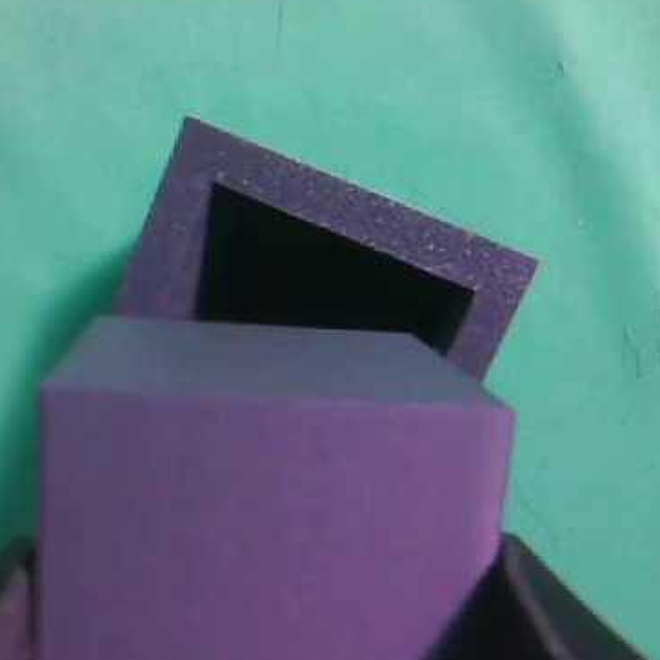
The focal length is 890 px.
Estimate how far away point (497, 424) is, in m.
0.105
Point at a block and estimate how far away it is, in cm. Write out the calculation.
Pixel: (277, 499)
Endpoints: (38, 566), (478, 576)
Span in pixels = sqrt((478 - 38)^2 + (576 - 566)^2) = 440 px
True span: about 5.2 cm
Depth = focal length * true span / span in pixels = 890 * 5.2 / 440 = 10.5 cm
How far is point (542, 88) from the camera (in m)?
0.254
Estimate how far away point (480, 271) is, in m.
0.183
